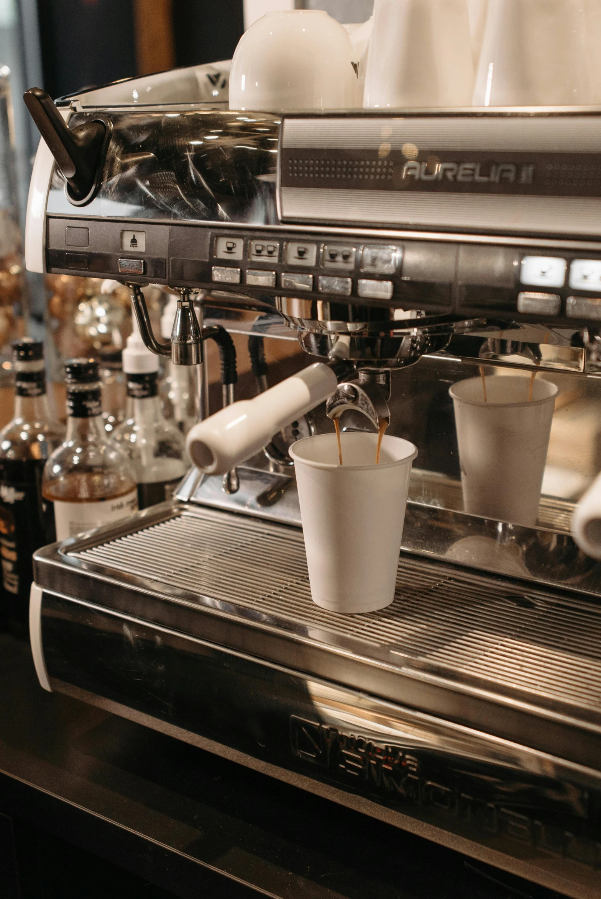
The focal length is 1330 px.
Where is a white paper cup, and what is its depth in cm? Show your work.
Pixel: (353, 516)
Edges: (353, 433), (353, 613)
Span in the image = 613 - 433 = 180 px
Physical span: about 13.1 cm
Depth = focal length * physical span / span in the image = 1330 * 13.1 / 180 = 96.8 cm
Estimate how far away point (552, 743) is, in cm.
86.3
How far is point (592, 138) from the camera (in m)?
0.810
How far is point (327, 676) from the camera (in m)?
0.937
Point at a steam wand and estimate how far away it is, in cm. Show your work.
Pixel: (192, 348)
Edges: (138, 285), (238, 488)
Span in the image = sqrt((238 - 138)^2 + (488 - 285)^2) = 226 px
Physical span: about 17.8 cm
Depth = focal length * physical span / span in the image = 1330 * 17.8 / 226 = 104.8 cm
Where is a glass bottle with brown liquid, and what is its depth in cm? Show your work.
Pixel: (87, 461)
Edges: (82, 359), (89, 530)
Span in the image = sqrt((89 - 82)^2 + (530 - 359)^2) = 171 px
Physical span: about 15.8 cm
Depth = focal length * physical span / span in the image = 1330 * 15.8 / 171 = 122.9 cm
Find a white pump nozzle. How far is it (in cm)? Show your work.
Pixel: (138, 354)
Edges: (131, 316), (143, 374)
Span in the image = sqrt((143 - 131)^2 + (374 - 316)^2) = 59 px
Physical span: about 5.7 cm
Depth = focal length * physical span / span in the image = 1330 * 5.7 / 59 = 128.5 cm
